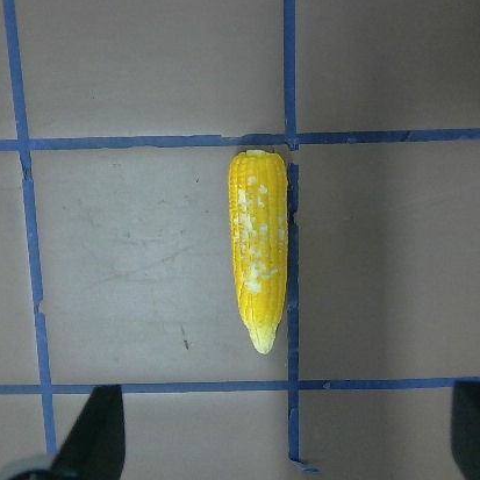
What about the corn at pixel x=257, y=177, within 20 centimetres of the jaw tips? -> No
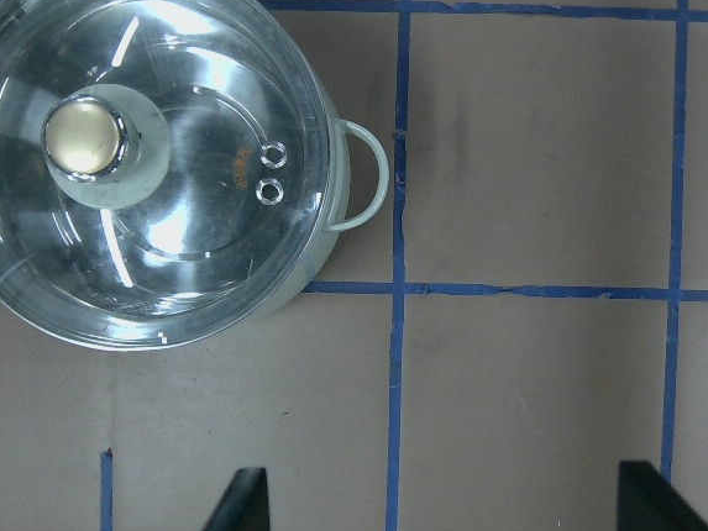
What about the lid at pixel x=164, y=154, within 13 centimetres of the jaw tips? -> No
